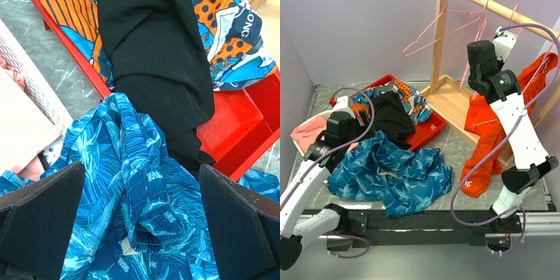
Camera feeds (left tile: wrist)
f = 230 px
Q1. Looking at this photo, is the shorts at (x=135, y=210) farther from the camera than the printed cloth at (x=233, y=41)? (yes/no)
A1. No

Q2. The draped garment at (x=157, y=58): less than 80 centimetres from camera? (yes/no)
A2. Yes

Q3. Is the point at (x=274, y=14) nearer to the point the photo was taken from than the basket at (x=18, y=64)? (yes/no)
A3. No

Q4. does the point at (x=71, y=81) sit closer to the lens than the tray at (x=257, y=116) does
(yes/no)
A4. Yes

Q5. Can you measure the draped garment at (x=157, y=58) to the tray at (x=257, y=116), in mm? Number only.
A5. 265

